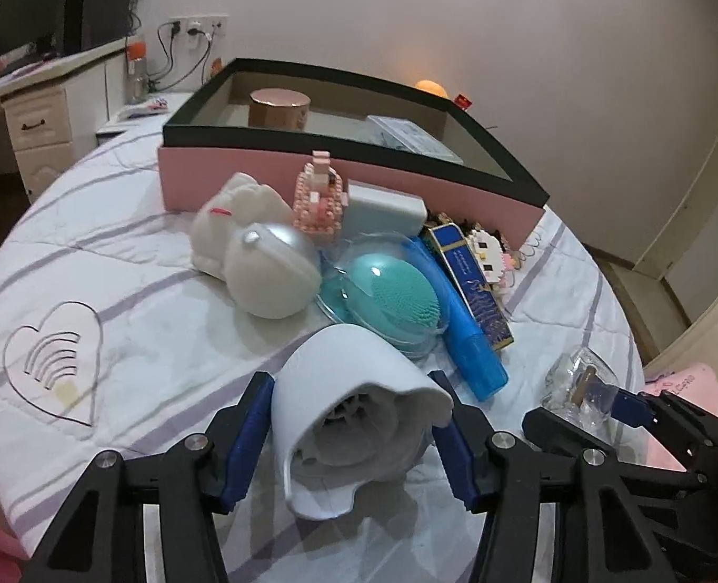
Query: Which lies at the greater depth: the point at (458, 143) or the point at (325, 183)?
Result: The point at (458, 143), it's more distant.
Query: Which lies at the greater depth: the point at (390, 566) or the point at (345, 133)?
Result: The point at (345, 133), it's more distant.
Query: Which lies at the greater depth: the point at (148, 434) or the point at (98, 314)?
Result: The point at (98, 314), it's more distant.
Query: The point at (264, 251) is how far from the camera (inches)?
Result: 4.8 inches from the camera.
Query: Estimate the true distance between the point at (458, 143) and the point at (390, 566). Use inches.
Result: The distance is about 15.6 inches.
